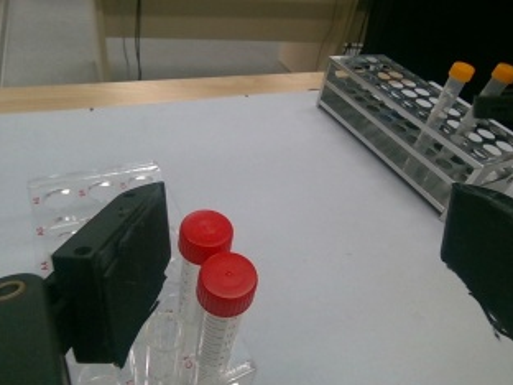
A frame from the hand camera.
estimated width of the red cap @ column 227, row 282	2 cm.
